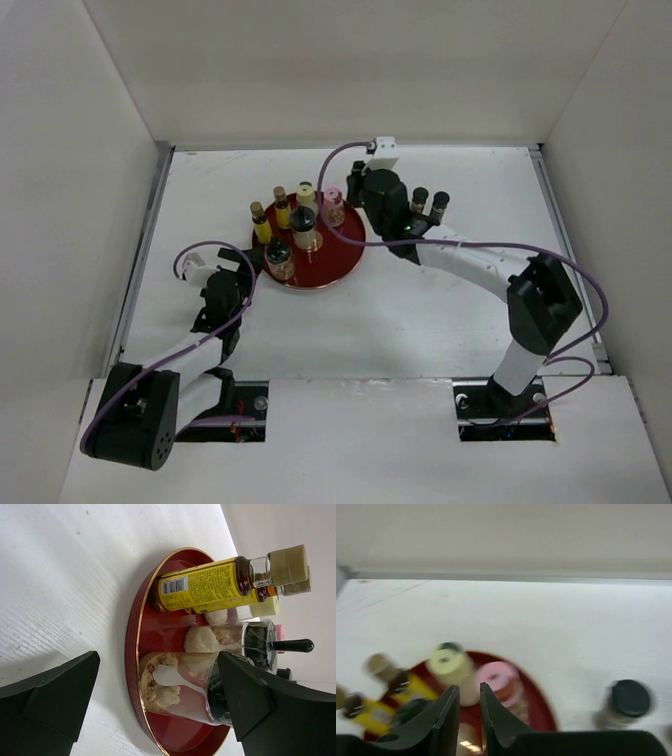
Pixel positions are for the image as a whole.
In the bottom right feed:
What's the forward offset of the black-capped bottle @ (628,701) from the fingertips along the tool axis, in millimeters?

42 millimeters

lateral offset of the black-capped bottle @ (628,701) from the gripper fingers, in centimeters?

15.6 centimeters right

